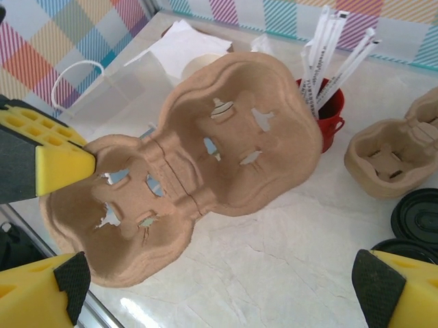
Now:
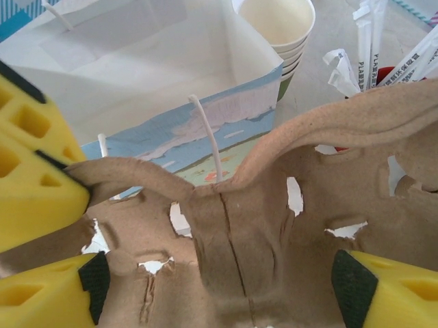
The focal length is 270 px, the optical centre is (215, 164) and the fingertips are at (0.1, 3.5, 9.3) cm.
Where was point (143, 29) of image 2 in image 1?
[119, 104]
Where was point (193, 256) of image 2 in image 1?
[170, 208]
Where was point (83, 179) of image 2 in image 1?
[90, 150]
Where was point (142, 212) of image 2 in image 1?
[131, 188]
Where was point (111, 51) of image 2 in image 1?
[101, 125]
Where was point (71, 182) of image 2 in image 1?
[85, 151]
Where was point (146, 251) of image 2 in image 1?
[140, 214]
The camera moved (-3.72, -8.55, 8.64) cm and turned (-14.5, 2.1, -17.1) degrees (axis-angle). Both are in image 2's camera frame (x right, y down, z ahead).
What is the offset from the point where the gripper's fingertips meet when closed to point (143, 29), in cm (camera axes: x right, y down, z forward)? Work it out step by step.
Match in image 1: (119, 104)
Lens distortion: small
Without the rotation = (119, 104) rotated by (14.5, -2.1, 17.1) degrees = (132, -6)
Shift in y = -6 - 29 = -35 px
Pixels from centre = -6 - 164 = -170 px
Depth = (focal length * move down - pixels from centre * move ahead) / shift = (270 * (-8.55) - (-170) * 8.64) / (-35) = (-2308.5 - (-1468.8)) / (-35) = -839.7 / (-35) = 24.0 cm
Right of the camera ~ -6.5 cm
Down from the camera ~ -12.2 cm
From the fingertips = (right, down, depth) - fingertips = (-6.5, -12.2, 24.0) - (0.1, 3.5, 9.3) = (-6.6, -15.7, 14.7) cm
Would the fingertips close on that exact spot? no
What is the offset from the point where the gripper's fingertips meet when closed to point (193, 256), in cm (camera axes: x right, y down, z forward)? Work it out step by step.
Match in image 1: (170, 208)
Lens distortion: small
Without the rotation = (170, 208) rotated by (14.5, -2.1, 17.1) degrees = (159, 124)
Shift in y = 124 - 256 = -132 px
Pixels from centre = 124 - 164 = -40 px
Depth = (focal length * move down - pixels from centre * move ahead) / shift = (270 * (-8.55) - (-40) * 8.64) / (-132) = (-2308.5 - (-345.6)) / (-132) = -1962.9 / (-132) = 14.9 cm
Right of the camera = (x - centre x) * depth / focal length = (193 - 215) * 14.9 / 270 = -1.2 cm
Down from the camera = (y - centre y) * depth / focal length = (256 - 164) * 14.9 / 270 = 5.1 cm
From the fingertips = (right, down, depth) - fingertips = (-1.2, 5.1, 14.9) - (0.1, 3.5, 9.3) = (-1.3, 1.6, 5.6) cm
Would the fingertips close on that exact spot? no
